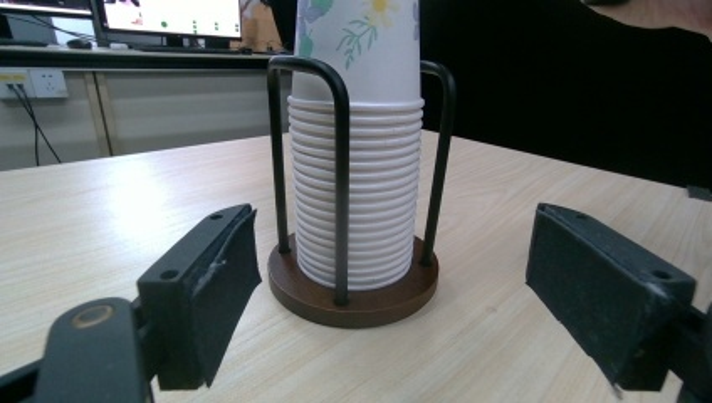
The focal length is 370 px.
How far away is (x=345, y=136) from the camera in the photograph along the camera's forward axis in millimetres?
157

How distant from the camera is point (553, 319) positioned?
0.674 ft

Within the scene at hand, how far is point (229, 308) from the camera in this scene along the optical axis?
8.1 cm

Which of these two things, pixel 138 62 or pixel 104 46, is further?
pixel 104 46

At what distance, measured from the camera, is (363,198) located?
0.181m

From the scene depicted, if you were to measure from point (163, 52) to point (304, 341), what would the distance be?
1.537m

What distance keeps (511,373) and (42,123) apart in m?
1.564

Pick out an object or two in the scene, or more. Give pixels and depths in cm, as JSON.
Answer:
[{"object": "holder", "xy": [353, 294], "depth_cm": 19.9}, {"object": "top flowered cup", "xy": [356, 42], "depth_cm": 15.8}]

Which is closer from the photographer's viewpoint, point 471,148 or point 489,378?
point 489,378

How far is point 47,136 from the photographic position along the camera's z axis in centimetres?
122.7

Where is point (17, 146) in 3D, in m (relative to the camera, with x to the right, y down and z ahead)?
(-1.102, -0.180, 1.177)

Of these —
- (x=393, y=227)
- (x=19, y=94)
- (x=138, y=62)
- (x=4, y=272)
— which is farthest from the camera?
(x=138, y=62)

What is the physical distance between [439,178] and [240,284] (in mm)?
142

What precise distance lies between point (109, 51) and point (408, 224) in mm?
1547

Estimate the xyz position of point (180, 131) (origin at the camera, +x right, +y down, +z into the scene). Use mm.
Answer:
(-734, -293, 1514)

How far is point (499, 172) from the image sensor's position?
46.4 centimetres

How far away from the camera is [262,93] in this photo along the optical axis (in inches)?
67.18

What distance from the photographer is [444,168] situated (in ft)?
0.663
